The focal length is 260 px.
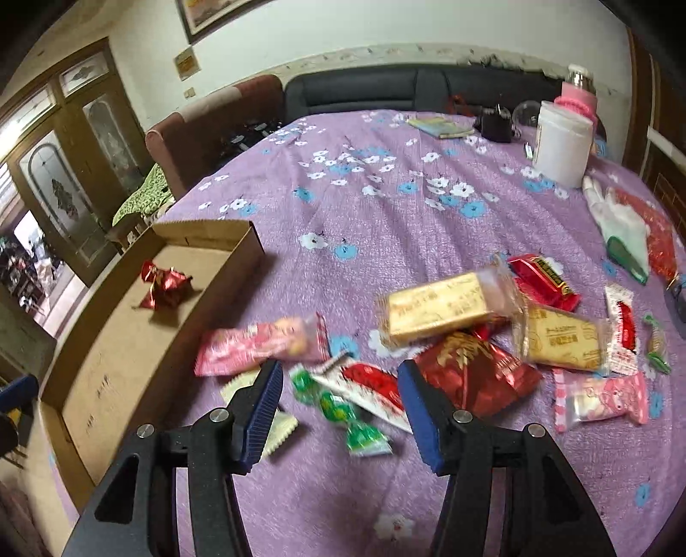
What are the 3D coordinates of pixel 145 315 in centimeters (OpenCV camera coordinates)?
(-20.9, 2.1, 22.9)

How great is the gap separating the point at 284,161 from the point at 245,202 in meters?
0.12

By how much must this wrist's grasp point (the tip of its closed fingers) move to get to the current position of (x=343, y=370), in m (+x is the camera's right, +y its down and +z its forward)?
(0.001, 0.004, 0.011)

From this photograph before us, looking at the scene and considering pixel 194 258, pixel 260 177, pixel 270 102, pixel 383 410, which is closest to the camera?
pixel 383 410

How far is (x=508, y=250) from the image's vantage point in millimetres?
191

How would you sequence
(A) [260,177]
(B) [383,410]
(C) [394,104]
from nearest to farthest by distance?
(B) [383,410], (A) [260,177], (C) [394,104]

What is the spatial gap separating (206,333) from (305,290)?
8.6 cm

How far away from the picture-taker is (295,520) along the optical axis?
0.11 m

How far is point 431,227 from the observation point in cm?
22.0

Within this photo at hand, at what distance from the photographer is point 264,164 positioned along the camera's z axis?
0.40m

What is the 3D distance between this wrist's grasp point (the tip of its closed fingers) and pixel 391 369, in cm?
4.2

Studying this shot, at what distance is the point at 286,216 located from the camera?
277 millimetres

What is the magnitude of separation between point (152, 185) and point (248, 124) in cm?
130.9

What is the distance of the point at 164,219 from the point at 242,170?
0.16 m

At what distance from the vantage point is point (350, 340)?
0.17m

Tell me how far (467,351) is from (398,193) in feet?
0.64

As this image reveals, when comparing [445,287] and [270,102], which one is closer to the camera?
[445,287]

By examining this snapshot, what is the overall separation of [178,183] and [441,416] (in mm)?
1485

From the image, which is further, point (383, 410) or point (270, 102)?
point (270, 102)

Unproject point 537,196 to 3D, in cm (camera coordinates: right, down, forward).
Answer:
(23.6, -11.9, 23.0)

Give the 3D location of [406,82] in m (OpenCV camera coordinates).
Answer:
(0.342, -1.078, 0.972)

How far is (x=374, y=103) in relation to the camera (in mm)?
1111

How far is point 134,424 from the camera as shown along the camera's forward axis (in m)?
0.12

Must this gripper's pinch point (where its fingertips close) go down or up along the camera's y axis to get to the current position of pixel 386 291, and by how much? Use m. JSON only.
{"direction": "up", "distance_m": 0.039}

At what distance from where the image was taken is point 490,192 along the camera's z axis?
0.24 metres

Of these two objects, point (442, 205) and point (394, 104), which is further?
point (394, 104)

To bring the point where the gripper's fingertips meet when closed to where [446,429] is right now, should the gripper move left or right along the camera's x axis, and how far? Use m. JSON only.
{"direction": "right", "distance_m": 0.032}
